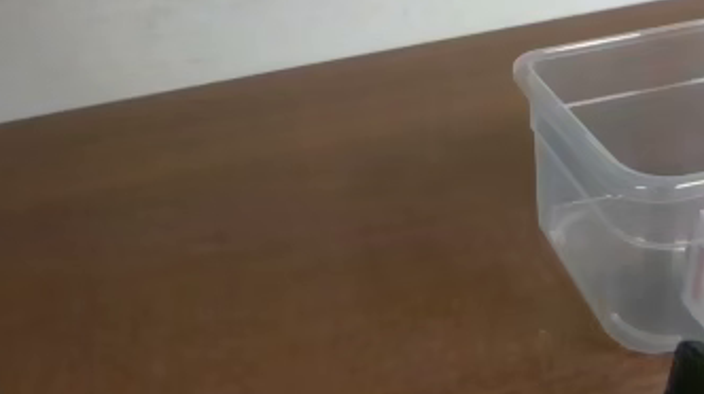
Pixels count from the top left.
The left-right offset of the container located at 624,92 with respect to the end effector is 6.0 in right.
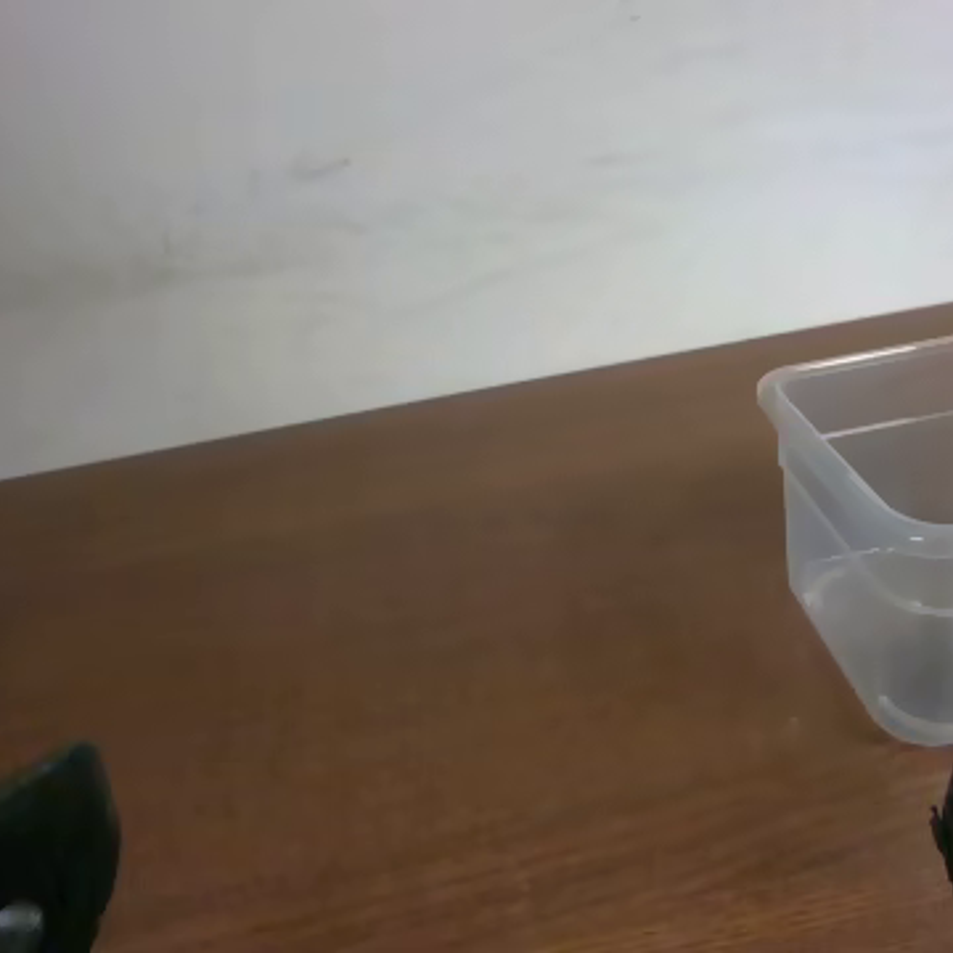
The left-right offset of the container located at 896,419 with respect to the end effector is 6.0 in right.
